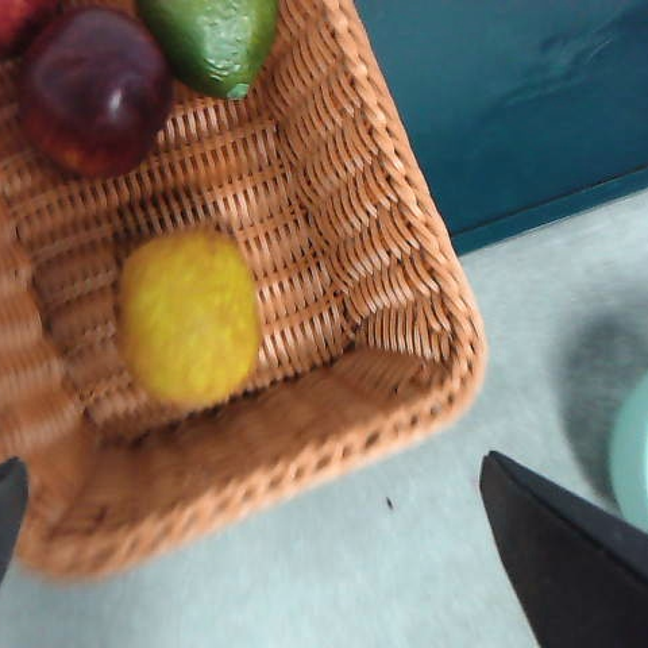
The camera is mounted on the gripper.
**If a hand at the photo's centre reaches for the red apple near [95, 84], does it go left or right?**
left

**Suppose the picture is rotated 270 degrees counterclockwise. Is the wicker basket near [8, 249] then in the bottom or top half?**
top

